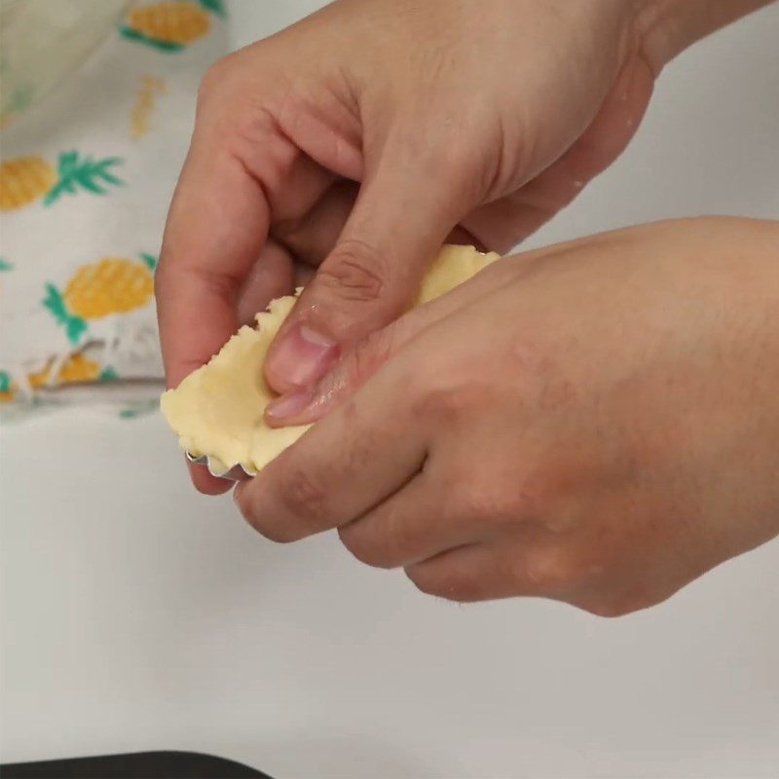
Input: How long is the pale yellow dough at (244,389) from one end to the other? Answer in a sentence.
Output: The maximum extent of the pale yellow dough at (244,389) is roughly 3.1 in.
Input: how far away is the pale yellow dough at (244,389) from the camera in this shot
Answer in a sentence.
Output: Relative to the camera, the pale yellow dough at (244,389) sits at a depth of 13.7 in.
